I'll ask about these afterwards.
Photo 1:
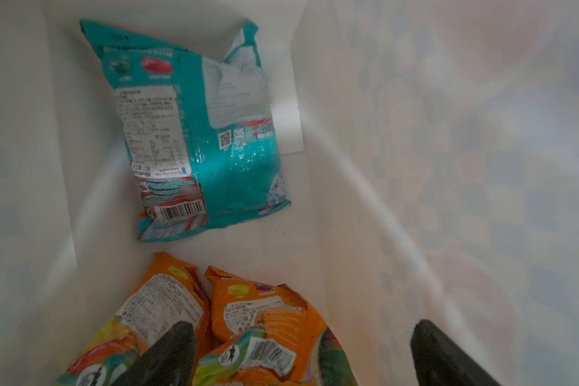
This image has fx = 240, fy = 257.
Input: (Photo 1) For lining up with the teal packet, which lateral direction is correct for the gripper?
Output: left
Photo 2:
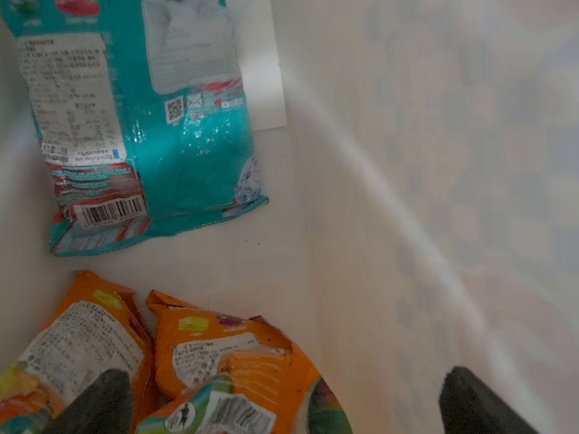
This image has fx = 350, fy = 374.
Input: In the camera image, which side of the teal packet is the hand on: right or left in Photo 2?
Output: right
